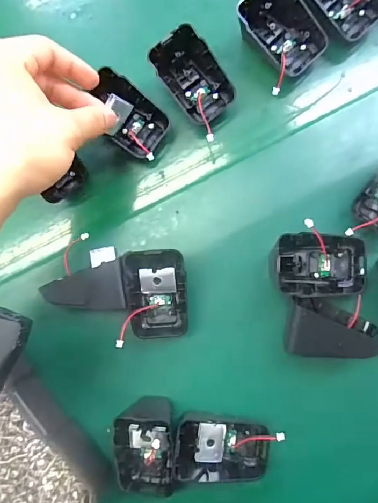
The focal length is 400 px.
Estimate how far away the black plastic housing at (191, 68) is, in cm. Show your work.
Edges: (165, 38), (221, 115)
Physical size ≈ 7.6 cm
Size in pixels = √((221 − 165)² + (115 − 38)²) = 95 px
Depth = focal length × physical size ÷ size in pixels = 400 × 7.6 ÷ 95 = 32.0 cm
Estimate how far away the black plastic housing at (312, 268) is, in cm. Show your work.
Edges: (269, 264), (366, 264)
Physical size ≈ 7.1 cm
Size in pixels = 366 − 269 = 97 px
Depth = focal length × physical size ÷ size in pixels = 400 × 7.1 ÷ 97 = 29.3 cm
